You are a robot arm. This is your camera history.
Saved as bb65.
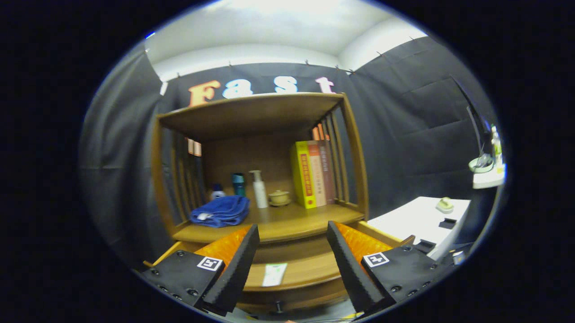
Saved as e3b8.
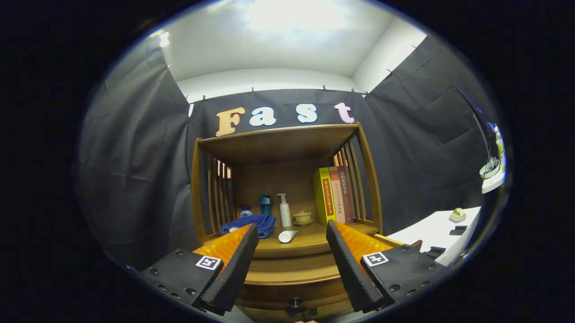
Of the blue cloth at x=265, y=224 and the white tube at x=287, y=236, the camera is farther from the blue cloth.
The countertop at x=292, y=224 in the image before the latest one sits 40.1 cm from the camera.
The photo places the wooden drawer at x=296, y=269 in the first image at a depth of 29.9 cm.
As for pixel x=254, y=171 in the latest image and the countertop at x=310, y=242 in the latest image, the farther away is pixel x=254, y=171 in the latest image.
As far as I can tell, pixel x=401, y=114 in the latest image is 116.4 cm from the camera.
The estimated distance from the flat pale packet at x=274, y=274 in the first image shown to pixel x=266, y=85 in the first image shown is 151.9 cm.
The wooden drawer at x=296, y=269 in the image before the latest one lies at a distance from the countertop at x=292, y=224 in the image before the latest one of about 15.7 cm.
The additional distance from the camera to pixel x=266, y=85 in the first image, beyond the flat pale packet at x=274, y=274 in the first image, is 90.5 cm.
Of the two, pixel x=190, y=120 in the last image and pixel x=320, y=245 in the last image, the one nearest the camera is pixel x=320, y=245 in the last image.
